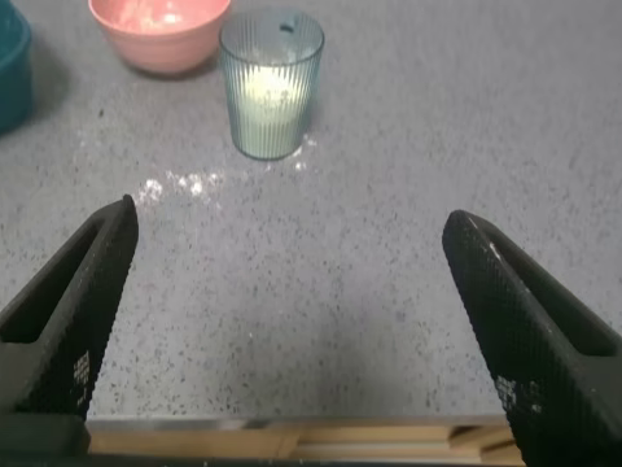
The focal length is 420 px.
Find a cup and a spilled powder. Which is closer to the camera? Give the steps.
Cup: at (271, 84), depth ≈ 33.2 cm
Spilled powder: at (183, 186), depth ≈ 38.9 cm
Comparison: 33.2 < 38.9
Closer to the camera: cup
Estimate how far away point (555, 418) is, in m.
0.07
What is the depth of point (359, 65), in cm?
48.9
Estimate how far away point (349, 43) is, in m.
0.51
